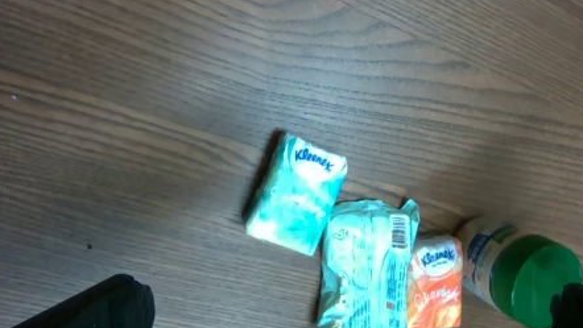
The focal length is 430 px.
- What's the forward offset of the green-lidded bottle at pixel (521, 268) from the fingertips along the tool axis?
- 0.163 m
- can u tell if the green-lidded bottle at pixel (521, 268) is left or right of gripper
- Right
